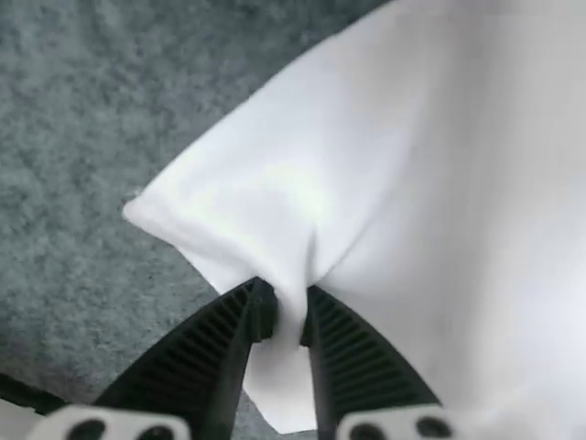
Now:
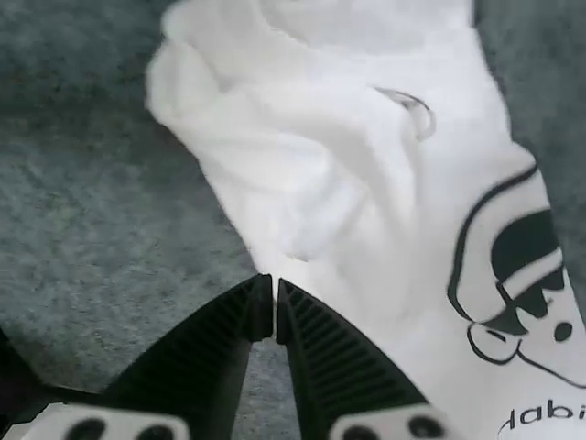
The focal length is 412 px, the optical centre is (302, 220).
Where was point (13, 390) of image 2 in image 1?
out of view
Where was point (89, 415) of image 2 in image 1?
on the gripper
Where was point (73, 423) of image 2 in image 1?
on the gripper
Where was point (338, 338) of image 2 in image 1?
on the gripper
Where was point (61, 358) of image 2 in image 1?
[21, 338]
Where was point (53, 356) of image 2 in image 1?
[8, 330]
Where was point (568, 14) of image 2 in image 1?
out of view
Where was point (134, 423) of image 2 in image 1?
on the gripper
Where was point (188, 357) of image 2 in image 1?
on the gripper
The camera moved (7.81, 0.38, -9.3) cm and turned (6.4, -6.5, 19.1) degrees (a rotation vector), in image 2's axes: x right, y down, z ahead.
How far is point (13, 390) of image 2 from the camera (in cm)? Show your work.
Match in image 1: out of view, so can't triangulate
Estimated depth ~ 25.2 cm
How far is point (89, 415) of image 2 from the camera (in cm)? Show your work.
Match in image 1: it moves with the camera, so can't triangulate
Estimated depth ~ 7.1 cm
